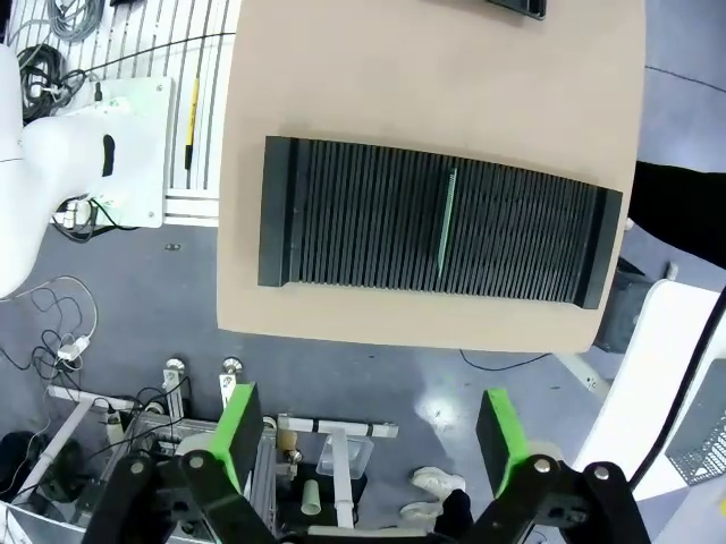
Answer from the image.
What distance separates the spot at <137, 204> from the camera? 23.2in
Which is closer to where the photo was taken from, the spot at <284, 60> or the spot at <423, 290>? the spot at <284, 60>
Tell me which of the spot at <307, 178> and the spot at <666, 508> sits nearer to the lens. the spot at <307, 178>
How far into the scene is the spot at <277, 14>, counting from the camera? 16.4in
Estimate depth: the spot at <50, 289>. 54.1in
